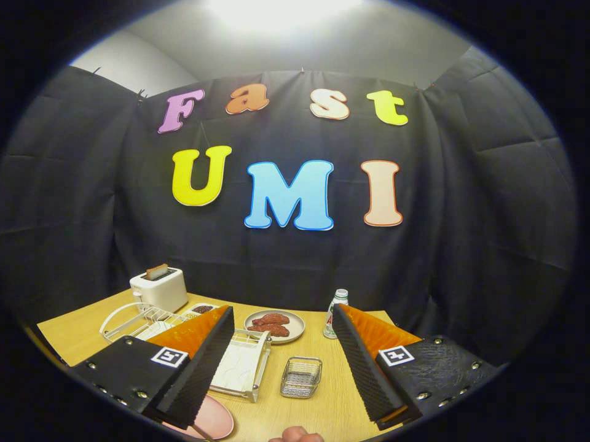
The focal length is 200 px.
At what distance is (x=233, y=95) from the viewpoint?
0.807m

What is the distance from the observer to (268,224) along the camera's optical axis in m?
0.782

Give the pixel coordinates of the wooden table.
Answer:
(329, 405)

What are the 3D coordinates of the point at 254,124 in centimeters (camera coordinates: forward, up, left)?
(79.7, 49.7, 17.4)

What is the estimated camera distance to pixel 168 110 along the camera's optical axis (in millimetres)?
806

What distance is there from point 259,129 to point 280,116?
0.117 m

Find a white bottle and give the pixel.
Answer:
[328,329]

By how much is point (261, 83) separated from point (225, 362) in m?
1.308

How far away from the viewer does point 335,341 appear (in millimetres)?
519

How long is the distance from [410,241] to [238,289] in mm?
766

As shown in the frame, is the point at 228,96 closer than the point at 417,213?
No

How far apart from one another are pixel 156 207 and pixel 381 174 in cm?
103.1

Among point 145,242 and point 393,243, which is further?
point 145,242

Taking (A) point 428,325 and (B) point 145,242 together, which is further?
(B) point 145,242

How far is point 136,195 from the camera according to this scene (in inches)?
31.60

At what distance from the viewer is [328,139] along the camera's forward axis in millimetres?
770

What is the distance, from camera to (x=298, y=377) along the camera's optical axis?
0.330 metres

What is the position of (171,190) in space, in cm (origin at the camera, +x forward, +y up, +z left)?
(80.9, 17.0, 57.3)

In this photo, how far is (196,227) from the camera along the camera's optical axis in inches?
31.54
